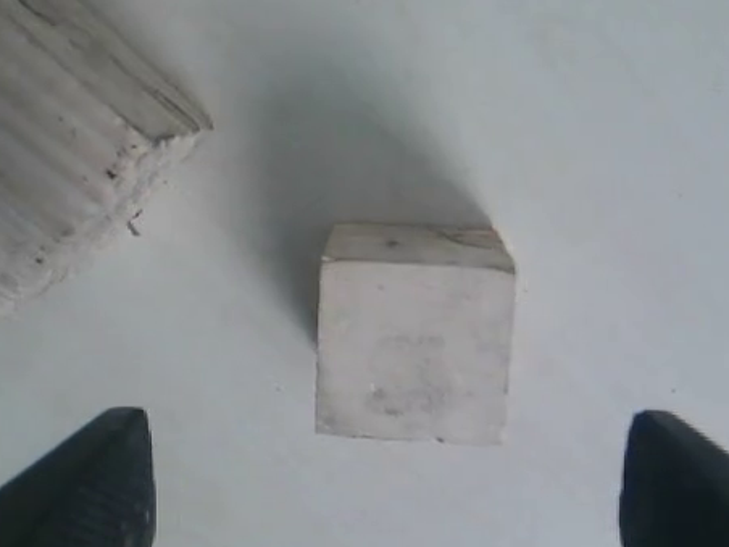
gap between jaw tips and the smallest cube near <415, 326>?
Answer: 4.2cm.
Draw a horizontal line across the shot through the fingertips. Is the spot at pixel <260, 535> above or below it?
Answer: Below.
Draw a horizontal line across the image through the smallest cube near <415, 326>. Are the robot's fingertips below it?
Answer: Yes.
